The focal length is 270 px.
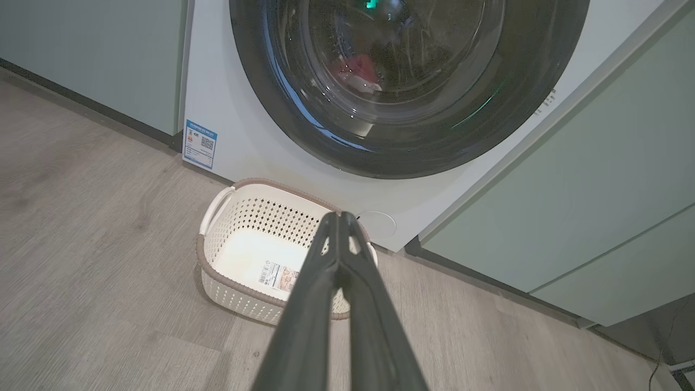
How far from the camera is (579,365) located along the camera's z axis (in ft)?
2.692

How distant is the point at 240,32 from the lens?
0.405 meters

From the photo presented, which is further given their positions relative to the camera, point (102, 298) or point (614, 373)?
point (614, 373)

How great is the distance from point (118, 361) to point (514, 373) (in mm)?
878

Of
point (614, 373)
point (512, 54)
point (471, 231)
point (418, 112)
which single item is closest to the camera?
point (512, 54)

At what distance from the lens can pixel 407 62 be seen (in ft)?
1.460

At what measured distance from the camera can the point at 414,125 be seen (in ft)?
1.576

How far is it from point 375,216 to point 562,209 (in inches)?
16.26

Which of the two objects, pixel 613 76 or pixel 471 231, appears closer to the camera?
pixel 613 76

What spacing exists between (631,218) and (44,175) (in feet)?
4.121

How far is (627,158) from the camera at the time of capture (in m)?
0.474

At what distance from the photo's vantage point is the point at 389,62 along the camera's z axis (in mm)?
453

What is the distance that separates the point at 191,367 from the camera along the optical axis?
1.349 ft

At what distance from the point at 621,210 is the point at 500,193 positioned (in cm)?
27.4

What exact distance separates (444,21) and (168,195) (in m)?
0.643

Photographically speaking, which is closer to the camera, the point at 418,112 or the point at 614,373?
the point at 418,112

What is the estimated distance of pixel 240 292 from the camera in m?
0.391

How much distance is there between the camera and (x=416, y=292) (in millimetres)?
717

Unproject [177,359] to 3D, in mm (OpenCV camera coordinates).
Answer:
(-262, 270, 410)

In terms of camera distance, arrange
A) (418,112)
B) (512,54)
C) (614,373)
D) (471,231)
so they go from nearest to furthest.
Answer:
(512,54) < (418,112) < (471,231) < (614,373)

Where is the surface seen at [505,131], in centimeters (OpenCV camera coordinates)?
(26.1, -9.2, 43.0)

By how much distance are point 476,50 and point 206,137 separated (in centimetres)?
54.4

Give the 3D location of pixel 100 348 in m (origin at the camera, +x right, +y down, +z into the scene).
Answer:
(-0.362, 0.239, 0.377)
